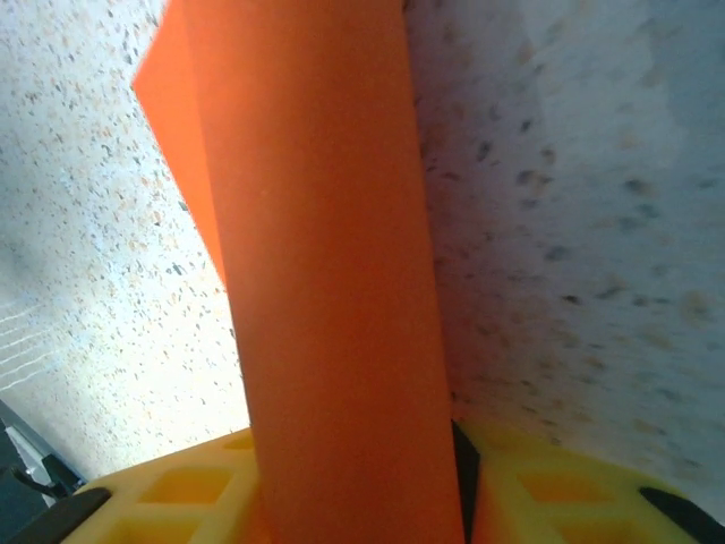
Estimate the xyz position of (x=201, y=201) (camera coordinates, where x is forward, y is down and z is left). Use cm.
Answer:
(11.7, -2.0, 4.3)

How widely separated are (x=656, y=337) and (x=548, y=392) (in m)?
0.022

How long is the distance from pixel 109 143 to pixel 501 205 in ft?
0.431

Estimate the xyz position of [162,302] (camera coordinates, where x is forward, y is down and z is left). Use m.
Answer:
(0.166, 0.010, 0.076)

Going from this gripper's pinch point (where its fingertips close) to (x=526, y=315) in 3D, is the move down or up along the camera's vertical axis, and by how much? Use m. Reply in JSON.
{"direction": "up", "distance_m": 0.028}

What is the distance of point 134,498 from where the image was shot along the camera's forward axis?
6.1 centimetres

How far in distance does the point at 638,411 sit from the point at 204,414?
161 millimetres

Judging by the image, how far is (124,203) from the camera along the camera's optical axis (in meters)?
0.154

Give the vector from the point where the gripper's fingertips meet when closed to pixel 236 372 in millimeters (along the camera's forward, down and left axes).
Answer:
(60, -2, 46)

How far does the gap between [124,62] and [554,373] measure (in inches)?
5.29

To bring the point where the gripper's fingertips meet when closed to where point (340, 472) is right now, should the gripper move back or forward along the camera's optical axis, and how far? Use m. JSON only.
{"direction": "back", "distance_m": 0.031}

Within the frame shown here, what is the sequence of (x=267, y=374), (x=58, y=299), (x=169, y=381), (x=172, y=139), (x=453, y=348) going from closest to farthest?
(x=267, y=374), (x=453, y=348), (x=172, y=139), (x=169, y=381), (x=58, y=299)

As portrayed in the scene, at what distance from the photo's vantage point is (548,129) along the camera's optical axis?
0.066 metres

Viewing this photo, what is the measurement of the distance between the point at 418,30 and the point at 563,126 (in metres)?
0.028

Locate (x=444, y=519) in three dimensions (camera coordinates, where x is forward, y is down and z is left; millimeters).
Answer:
(67, 37, -12)

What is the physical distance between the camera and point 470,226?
7.9 cm

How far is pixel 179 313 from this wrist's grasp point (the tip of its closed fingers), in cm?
10.0

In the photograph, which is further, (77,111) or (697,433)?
(77,111)

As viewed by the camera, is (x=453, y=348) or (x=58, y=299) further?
(x=58, y=299)

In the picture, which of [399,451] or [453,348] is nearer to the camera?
[399,451]

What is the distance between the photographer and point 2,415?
1.914ft

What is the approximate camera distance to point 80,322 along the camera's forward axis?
23.6cm

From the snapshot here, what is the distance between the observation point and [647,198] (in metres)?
0.062

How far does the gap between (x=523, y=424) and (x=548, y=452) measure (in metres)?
0.017

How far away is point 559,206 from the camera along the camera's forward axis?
69 mm

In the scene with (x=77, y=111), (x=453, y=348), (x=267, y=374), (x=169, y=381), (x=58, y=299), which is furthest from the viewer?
(x=58, y=299)

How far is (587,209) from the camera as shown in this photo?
0.067 meters
